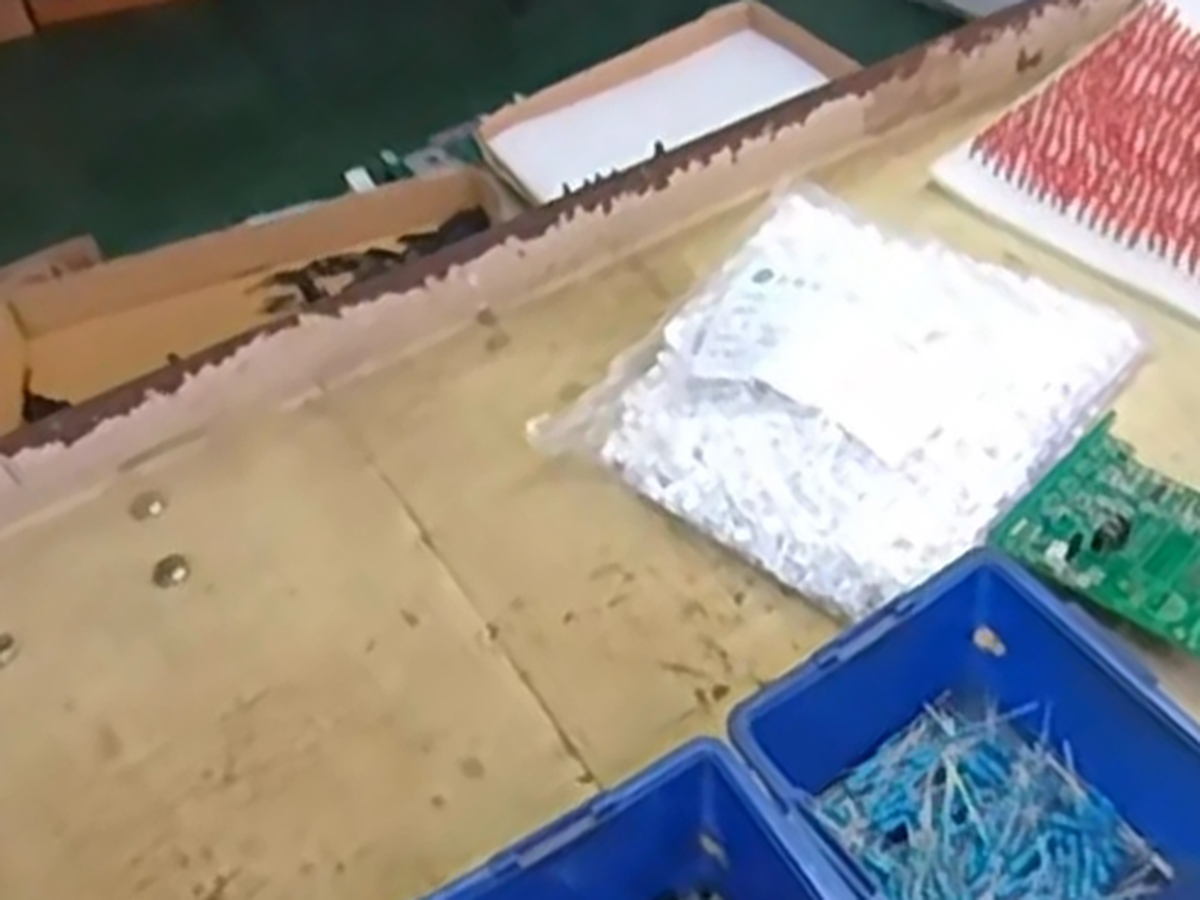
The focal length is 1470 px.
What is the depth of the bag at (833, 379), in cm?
64.3
